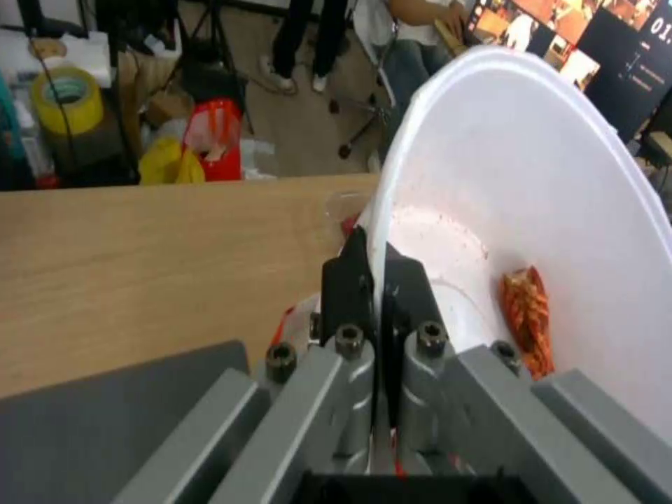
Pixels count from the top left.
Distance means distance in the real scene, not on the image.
Measured point to point, the point at (x=343, y=129) and the point at (x=128, y=108) are 125.0 cm apart.
Of the point at (x=256, y=256) and the point at (x=343, y=129), the more distant from the viewpoint is the point at (x=343, y=129).
The actual distance between the point at (x=2, y=258) and the point at (x=587, y=283) is close to 68.2 cm.
As the crow flies, the point at (x=565, y=57) to the point at (x=530, y=84) is 108.6 cm.
The distance between the lens and the point at (x=530, y=84) is 18.4 cm.
